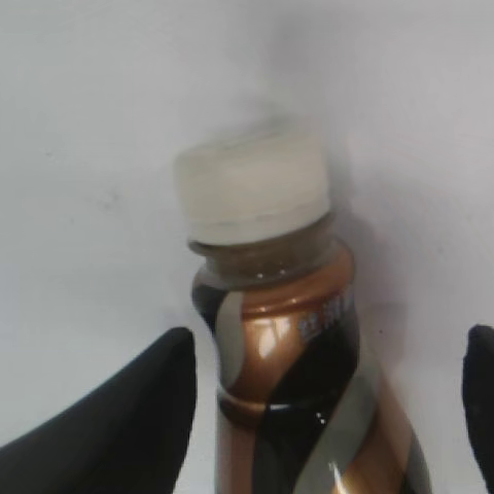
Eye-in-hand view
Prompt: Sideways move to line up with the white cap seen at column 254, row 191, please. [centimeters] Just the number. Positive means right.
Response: -1.5

